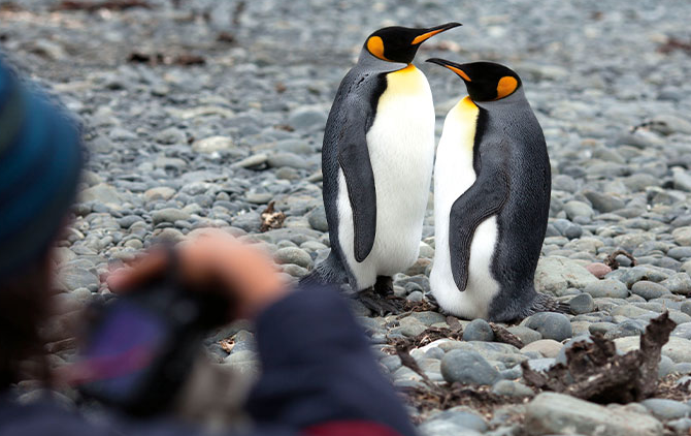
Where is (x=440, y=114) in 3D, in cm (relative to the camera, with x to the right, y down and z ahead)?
(64, -70, 727)

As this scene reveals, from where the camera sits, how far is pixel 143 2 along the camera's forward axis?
12.8m

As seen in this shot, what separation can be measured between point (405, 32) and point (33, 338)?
3.06m

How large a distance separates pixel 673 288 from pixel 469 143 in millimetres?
979

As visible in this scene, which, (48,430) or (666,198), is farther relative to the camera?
(666,198)

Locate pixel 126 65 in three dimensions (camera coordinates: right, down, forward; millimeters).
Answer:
(-1726, -1198, 8517)

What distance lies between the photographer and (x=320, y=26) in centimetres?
1201

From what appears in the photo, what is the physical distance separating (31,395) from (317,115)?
14.0 ft

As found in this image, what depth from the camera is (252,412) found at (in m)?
1.17

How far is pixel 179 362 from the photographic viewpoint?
1.16 m

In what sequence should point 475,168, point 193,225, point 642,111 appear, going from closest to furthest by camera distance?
point 475,168
point 193,225
point 642,111

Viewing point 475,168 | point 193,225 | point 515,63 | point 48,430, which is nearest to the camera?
point 48,430

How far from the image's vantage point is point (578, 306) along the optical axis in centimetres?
372

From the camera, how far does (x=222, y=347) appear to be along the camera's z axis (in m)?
3.31

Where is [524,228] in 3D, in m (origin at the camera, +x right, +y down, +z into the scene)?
(0.61, 0.04, 3.66)

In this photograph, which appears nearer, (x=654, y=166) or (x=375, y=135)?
(x=375, y=135)

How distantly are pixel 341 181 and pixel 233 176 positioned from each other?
1.73 meters

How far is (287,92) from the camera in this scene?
305 inches

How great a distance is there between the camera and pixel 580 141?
644 centimetres

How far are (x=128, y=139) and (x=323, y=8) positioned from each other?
7.88 metres

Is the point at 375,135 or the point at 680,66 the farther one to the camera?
the point at 680,66

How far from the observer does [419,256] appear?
451 cm

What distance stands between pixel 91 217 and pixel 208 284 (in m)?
3.71
